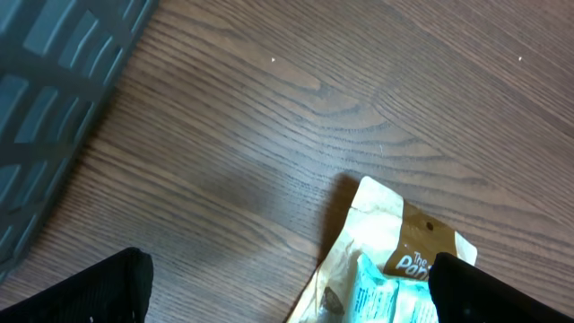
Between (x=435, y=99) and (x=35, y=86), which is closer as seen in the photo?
(x=35, y=86)

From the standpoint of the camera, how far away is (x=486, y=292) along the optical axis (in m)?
0.070

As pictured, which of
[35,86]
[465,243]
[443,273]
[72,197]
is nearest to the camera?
[443,273]

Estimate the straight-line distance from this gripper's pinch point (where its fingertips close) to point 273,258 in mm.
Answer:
155

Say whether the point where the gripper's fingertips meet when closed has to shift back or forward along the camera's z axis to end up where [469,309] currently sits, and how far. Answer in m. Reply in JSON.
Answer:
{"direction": "back", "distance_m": 0.018}

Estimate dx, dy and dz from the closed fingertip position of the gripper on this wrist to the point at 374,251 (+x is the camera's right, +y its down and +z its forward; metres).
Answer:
(0.066, 0.033, 0.121)

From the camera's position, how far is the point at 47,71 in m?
0.116

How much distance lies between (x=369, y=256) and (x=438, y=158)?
0.387 ft

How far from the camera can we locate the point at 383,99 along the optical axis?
0.255m

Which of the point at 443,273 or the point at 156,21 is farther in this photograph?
the point at 156,21

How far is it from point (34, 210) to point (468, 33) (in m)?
0.362

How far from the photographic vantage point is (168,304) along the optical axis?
9.00 inches

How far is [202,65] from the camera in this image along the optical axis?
0.746 ft

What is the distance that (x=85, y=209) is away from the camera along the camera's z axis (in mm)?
215

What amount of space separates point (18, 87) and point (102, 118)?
118mm

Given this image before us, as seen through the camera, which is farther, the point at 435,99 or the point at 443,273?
the point at 435,99

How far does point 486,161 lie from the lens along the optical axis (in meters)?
0.276

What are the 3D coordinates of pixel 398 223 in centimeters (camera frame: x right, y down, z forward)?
(8.6, 4.8, 22.3)

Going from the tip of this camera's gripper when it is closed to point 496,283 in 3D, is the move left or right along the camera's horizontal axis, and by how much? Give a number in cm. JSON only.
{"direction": "right", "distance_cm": 5.3}

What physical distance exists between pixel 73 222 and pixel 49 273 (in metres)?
0.041

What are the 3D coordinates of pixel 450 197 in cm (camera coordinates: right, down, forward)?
(15.3, 3.4, 27.0)

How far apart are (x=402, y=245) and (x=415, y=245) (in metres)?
0.013

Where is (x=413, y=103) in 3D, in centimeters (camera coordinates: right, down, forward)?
(11.4, -5.2, 26.1)

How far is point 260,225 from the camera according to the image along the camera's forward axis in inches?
9.42

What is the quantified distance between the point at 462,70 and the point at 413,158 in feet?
0.314

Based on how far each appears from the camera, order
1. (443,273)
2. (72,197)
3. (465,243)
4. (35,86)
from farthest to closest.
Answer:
(465,243)
(72,197)
(35,86)
(443,273)

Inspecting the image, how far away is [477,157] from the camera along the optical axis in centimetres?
27.4
